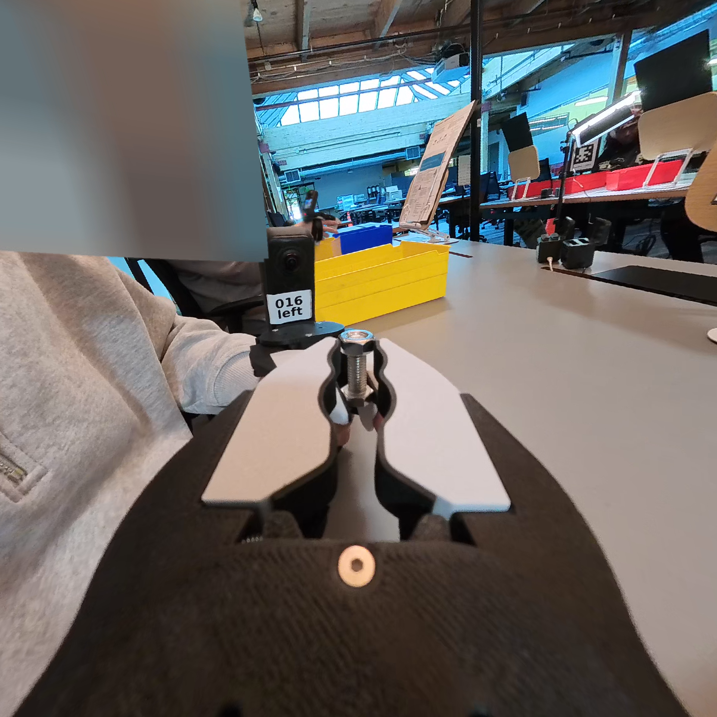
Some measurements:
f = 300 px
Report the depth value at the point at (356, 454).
The distance between the lens and the point at (356, 454) is 28.9 cm.
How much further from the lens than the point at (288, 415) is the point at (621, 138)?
The additional distance from the camera to the point at (621, 138), beyond the point at (288, 415), is 233.4 cm.
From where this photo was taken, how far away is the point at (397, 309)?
From the look of it, the point at (397, 309) is 61.9 cm from the camera.
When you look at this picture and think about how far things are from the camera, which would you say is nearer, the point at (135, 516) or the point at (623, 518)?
Depth-wise, of the point at (135, 516) and the point at (623, 518), the nearer is the point at (135, 516).
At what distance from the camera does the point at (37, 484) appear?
The point at (37, 484) sits 17.1 cm from the camera.
